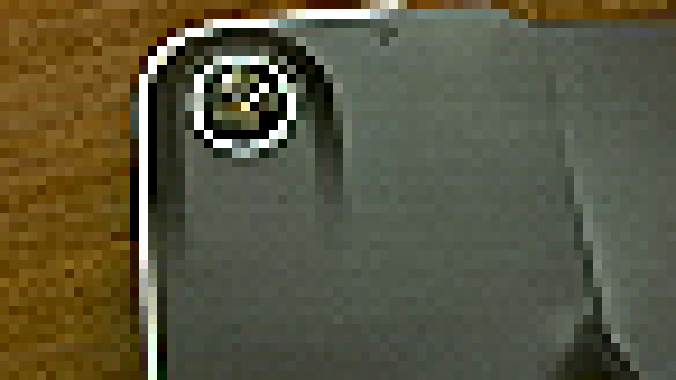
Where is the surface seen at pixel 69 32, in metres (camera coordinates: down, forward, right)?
(-0.126, 0.712, -0.210)

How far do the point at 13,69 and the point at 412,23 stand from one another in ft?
1.16

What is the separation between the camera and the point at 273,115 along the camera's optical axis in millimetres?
451

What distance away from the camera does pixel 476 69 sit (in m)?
0.48

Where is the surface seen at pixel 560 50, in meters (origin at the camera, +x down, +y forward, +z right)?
(-0.090, 0.528, 0.143)

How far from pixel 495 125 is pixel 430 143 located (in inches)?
1.53

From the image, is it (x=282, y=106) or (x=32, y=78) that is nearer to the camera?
(x=282, y=106)

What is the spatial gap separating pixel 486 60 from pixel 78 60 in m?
0.36

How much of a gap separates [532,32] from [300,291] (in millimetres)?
200

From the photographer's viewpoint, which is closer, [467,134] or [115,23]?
[467,134]

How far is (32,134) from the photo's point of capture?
650 millimetres

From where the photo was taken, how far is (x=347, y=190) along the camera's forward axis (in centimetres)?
45.2

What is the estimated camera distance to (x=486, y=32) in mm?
484

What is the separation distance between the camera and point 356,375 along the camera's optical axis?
16.60 inches

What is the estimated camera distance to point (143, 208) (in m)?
0.44

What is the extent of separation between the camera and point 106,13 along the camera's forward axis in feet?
2.35

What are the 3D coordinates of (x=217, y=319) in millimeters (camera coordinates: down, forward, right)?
(65, 430, -58)

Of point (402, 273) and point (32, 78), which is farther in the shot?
point (32, 78)

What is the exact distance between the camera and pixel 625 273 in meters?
0.47

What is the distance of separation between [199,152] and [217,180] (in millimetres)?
17

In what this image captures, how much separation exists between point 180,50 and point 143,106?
0.04m
